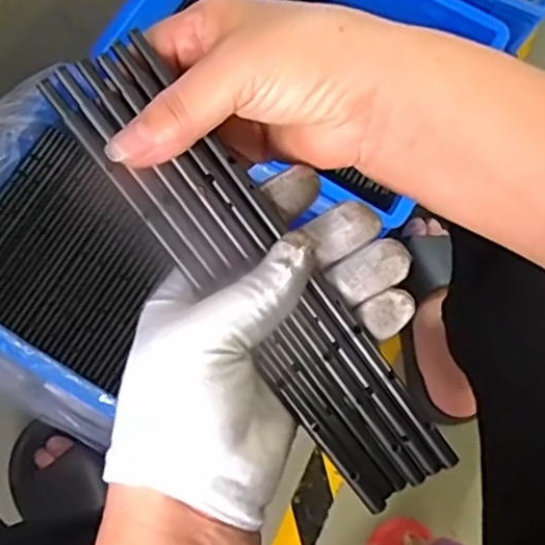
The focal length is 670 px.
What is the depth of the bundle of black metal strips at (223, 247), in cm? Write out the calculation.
Edges: (88, 61), (415, 485)
Real size ≈ 22.2 cm
Size in the image = √((415 - 88)² + (485 - 61)²) = 535 px
Distance = focal length × real size / size in the image = 670 × 22.2 / 535 = 27.8 cm
